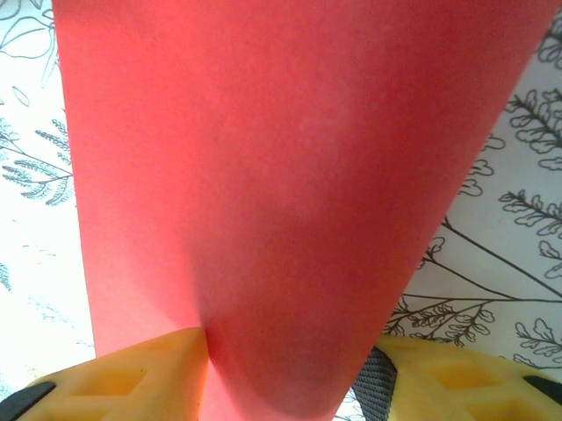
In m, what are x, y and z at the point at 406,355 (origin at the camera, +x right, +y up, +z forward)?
(0.026, -0.030, 0.071)

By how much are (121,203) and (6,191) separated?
4.7cm

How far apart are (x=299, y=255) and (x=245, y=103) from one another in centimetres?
3.1

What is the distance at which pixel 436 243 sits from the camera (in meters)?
0.068

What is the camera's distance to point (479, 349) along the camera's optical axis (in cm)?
7.6

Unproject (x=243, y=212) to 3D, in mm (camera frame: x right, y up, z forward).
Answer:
(-8, -1, 73)

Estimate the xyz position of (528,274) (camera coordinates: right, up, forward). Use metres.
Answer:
(0.047, -0.012, 0.065)

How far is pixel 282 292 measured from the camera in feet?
0.241

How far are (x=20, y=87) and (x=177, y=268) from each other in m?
0.060

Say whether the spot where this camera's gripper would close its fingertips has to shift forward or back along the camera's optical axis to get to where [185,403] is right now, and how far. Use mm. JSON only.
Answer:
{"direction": "back", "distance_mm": 19}

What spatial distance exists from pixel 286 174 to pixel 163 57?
33 millimetres

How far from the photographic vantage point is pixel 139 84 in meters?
0.071

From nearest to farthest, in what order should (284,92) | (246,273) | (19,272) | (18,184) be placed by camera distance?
(284,92) < (246,273) < (18,184) < (19,272)

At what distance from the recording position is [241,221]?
7.4 centimetres

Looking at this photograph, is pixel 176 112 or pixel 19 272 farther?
pixel 19 272

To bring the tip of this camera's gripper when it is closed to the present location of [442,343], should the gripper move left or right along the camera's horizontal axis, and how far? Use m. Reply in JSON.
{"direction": "right", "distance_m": 0.034}

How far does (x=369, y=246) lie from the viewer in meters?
0.061

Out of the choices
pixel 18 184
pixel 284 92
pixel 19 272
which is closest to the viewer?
pixel 284 92

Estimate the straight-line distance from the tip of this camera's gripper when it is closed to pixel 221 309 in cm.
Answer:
2.1

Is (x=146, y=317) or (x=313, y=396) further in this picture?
(x=146, y=317)

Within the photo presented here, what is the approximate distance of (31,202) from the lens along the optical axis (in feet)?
0.342

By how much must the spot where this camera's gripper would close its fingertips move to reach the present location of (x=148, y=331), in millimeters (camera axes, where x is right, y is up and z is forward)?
(-46, -5, 19)

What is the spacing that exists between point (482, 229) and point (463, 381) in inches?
1.28

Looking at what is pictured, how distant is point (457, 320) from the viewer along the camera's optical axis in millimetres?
74

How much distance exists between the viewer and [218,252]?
8.1 centimetres

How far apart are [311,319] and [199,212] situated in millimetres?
34

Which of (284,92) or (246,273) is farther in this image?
(246,273)
